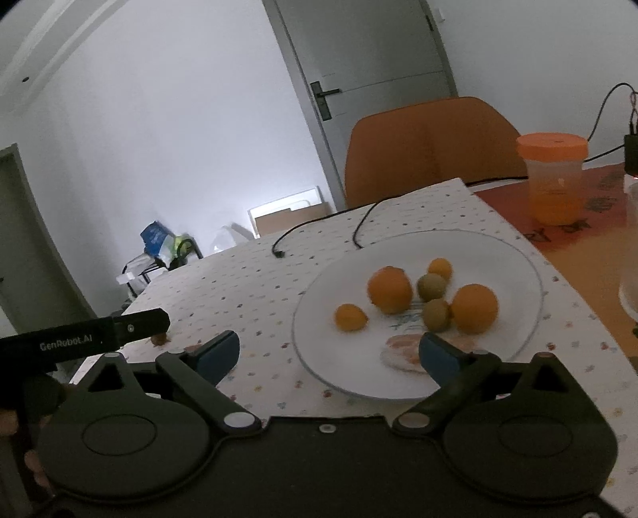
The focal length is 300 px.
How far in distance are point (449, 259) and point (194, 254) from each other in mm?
1911

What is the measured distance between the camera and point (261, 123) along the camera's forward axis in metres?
1.530

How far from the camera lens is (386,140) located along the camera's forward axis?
656 millimetres

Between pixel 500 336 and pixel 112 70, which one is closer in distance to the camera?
pixel 500 336

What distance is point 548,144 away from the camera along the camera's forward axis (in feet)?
0.831

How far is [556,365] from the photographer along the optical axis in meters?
0.067

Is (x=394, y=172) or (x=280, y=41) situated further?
(x=280, y=41)

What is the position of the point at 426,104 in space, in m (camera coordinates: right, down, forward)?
(0.247, -0.403, 0.647)

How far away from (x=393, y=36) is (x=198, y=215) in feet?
5.288

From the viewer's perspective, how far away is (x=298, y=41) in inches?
50.17

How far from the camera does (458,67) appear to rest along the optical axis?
1189mm

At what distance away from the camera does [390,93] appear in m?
1.394

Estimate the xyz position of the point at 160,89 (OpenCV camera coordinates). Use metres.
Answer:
(-1.055, -1.104, 1.418)

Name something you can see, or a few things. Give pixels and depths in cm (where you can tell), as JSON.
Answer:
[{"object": "orange-red mat", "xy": [589, 223]}, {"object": "orange lid", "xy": [553, 147], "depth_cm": 24.3}]

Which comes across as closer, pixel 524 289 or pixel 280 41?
pixel 524 289

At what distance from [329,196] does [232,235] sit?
1.998ft

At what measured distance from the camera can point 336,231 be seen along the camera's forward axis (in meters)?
0.477

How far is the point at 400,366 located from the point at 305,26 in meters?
1.714
